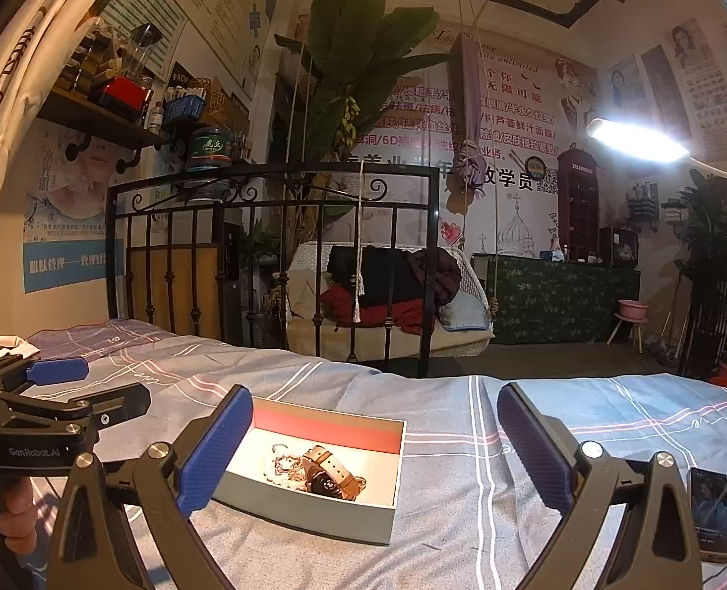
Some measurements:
**Give me the range from the camera to point (534, 195).**
Roughly 2.55 metres

**Going by depth from the camera, is point (258, 546) the nearer one relative to point (155, 286)? True or false?**
True

**delta depth point (454, 170) vs point (342, 44)?**
Roughly 0.90 metres

**Based on this photo, what's the distance between point (258, 546) and point (454, 170)?**
Roughly 2.69 metres

**Quick check: how far is point (342, 44) from point (538, 352)?**
Roughly 2.64 metres

**distance from camera to point (538, 352)?**
Roughly 2.08 metres

**Give me the depth of point (458, 168).**
Roughly 2.29 metres

